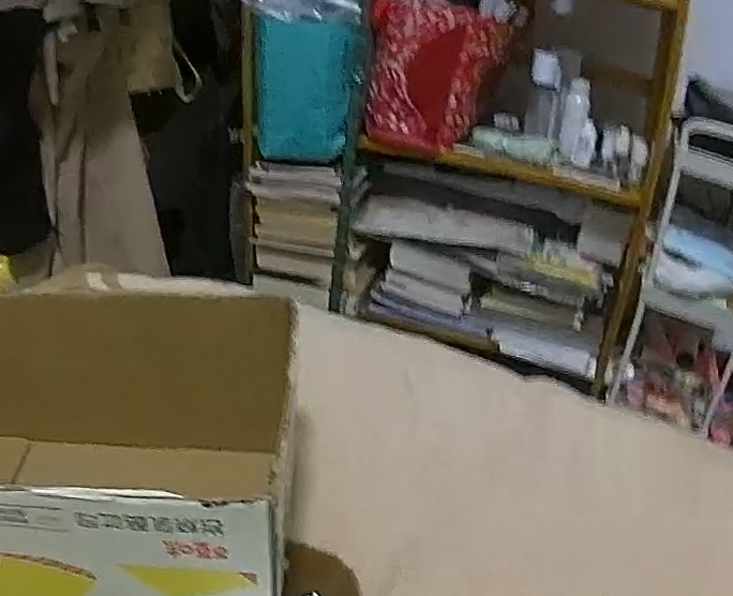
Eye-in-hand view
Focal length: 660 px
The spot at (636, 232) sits 1001 mm from the camera.
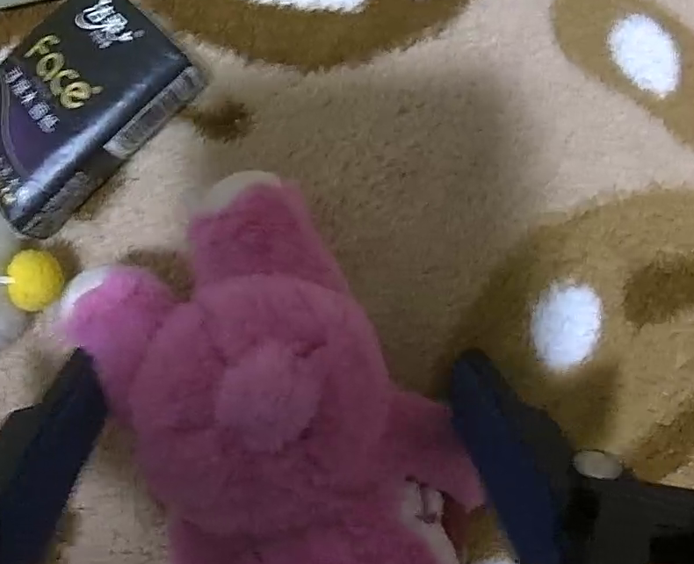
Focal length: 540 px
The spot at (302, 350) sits 90 mm from the camera.
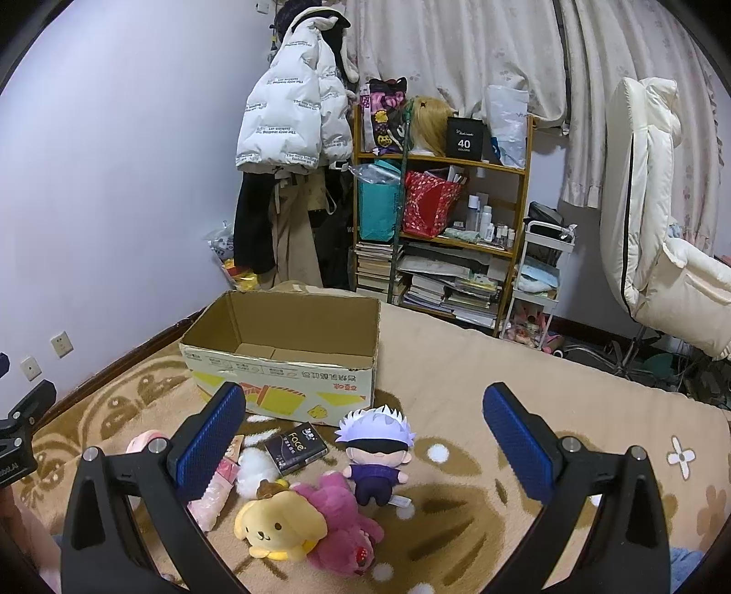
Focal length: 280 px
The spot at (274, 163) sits 808 mm from the camera.
